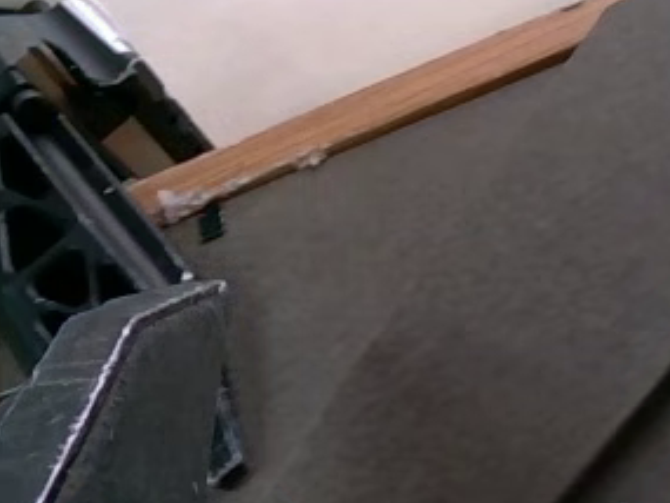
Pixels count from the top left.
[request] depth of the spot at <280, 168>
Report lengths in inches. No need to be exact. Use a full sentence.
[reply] The estimated depth of the spot at <280, 168> from the camera is 6 in.
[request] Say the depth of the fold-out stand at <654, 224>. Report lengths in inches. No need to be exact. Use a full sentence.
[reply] The range from the camera to the fold-out stand at <654, 224> is 4 in.
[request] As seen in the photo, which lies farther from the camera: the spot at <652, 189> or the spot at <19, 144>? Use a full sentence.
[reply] Checking the spot at <652, 189> against the spot at <19, 144>, the farther from the camera turns out to be the spot at <19, 144>.
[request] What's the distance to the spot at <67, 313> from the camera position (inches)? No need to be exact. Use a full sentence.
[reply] From the viewpoint of this photo, the spot at <67, 313> is 5 in away.
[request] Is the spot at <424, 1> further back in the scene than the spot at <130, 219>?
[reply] yep
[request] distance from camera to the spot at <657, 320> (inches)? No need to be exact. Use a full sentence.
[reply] The camera is separated from the spot at <657, 320> by 4 in.
